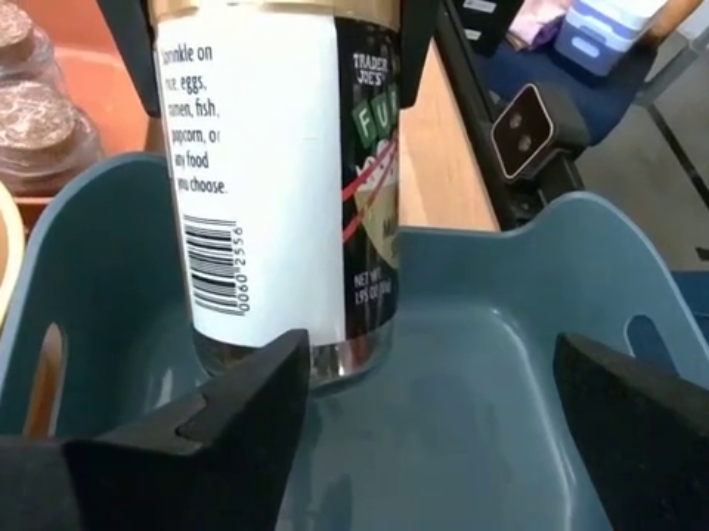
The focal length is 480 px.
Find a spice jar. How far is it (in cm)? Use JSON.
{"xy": [275, 176], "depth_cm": 9.6}
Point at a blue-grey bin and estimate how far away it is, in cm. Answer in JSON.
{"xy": [492, 385], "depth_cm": 21.9}
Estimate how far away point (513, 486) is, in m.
0.19
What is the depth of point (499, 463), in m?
0.20
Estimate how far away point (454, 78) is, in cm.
34.8
